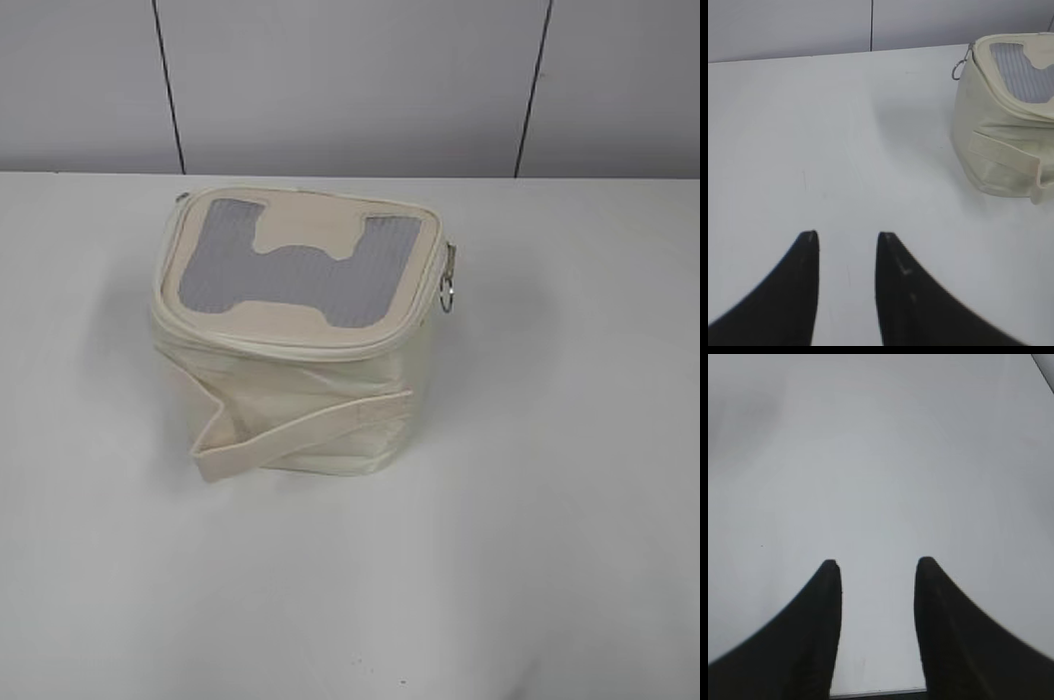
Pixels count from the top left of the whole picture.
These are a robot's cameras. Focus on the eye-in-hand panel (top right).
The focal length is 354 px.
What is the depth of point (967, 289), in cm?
36.8
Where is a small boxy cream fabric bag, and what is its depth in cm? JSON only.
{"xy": [1012, 123], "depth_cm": 36.5}
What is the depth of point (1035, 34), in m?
0.435
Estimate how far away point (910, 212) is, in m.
0.438
